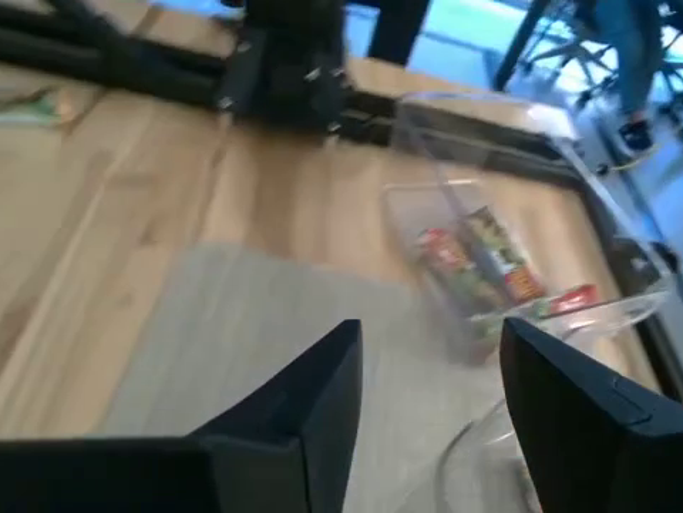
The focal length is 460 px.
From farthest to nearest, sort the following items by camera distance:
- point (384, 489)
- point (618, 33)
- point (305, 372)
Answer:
point (618, 33), point (384, 489), point (305, 372)

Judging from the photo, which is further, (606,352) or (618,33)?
(618,33)

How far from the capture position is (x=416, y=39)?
74.5 centimetres

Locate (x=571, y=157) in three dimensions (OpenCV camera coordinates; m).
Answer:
(0.284, -0.122, 0.545)

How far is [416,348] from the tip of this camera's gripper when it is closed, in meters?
0.26

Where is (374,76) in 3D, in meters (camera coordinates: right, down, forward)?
(0.044, -0.230, 0.590)

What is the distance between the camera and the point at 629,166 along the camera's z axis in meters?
2.28

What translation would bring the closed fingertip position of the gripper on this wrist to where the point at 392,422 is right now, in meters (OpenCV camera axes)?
(0.014, 0.096, 0.210)

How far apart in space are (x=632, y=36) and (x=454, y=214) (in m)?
2.38

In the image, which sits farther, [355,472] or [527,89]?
[527,89]

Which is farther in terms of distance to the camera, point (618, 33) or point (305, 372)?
point (618, 33)

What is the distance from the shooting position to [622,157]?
2317 millimetres

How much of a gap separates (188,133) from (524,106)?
437mm

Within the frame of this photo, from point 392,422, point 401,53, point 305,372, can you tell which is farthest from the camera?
point 401,53

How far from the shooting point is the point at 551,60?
8.878 feet

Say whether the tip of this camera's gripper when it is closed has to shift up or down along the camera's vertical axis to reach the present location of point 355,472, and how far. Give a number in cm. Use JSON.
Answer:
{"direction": "down", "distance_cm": 11.7}

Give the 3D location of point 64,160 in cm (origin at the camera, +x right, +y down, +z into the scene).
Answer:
(-22.4, -7.8, 40.0)

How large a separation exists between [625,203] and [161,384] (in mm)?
2302

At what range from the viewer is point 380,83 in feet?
1.91

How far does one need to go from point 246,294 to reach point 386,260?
12.5cm

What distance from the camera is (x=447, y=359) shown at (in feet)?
1.17

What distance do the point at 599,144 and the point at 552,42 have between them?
0.74 metres

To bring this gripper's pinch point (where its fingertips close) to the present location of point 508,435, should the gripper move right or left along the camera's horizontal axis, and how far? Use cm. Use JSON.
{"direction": "right", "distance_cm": 10.1}

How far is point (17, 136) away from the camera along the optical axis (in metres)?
0.41

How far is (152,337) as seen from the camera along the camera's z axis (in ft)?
1.05

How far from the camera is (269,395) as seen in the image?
0.07 metres

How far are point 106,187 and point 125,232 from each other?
51 mm
